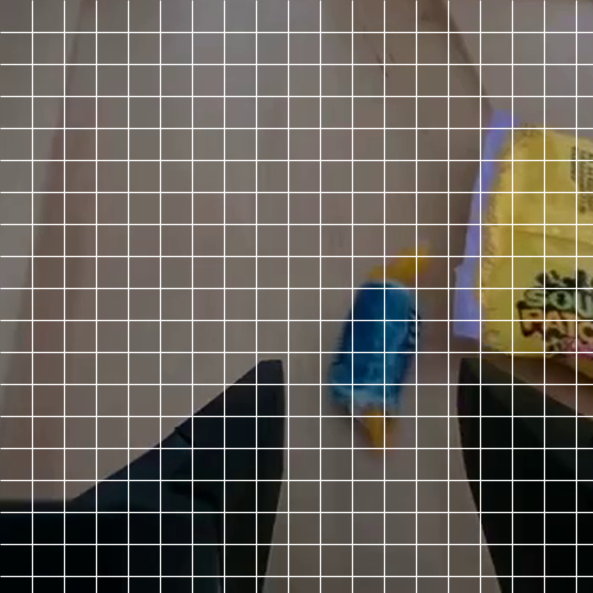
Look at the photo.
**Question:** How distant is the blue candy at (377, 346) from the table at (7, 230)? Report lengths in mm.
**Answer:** I get 106 mm.

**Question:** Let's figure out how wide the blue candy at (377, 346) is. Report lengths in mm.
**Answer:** My estimate is 17 mm.

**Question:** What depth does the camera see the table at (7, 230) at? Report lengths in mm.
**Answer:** Roughly 153 mm from the viewpoint.

